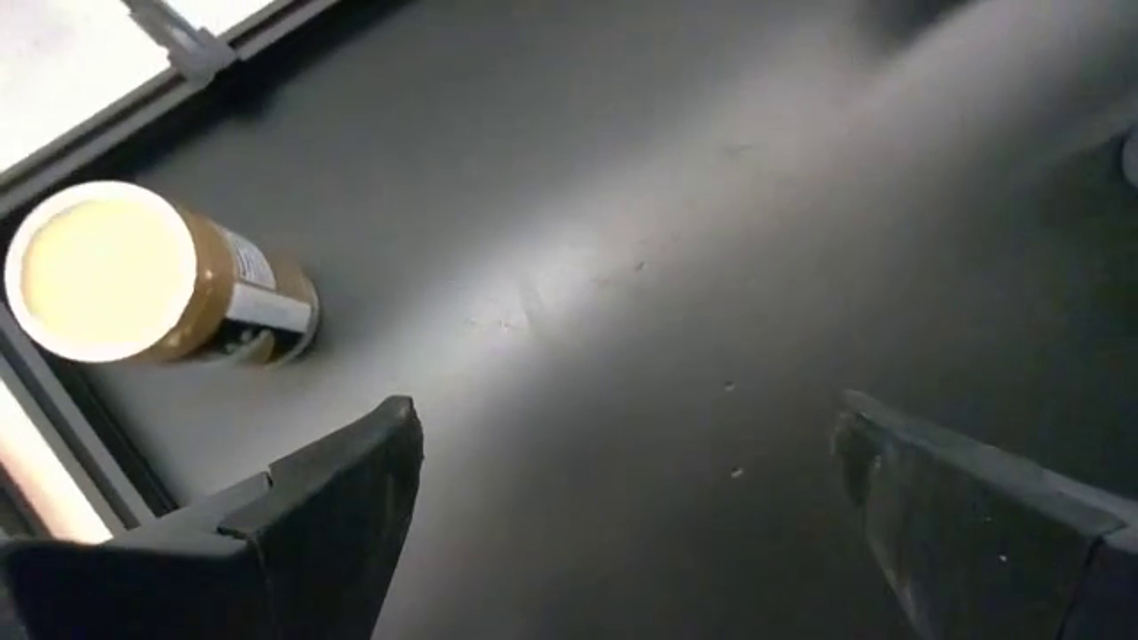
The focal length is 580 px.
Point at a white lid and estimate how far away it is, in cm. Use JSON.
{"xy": [93, 192], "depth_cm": 18.6}
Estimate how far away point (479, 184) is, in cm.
30.9
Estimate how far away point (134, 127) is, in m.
0.28
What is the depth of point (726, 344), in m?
0.31
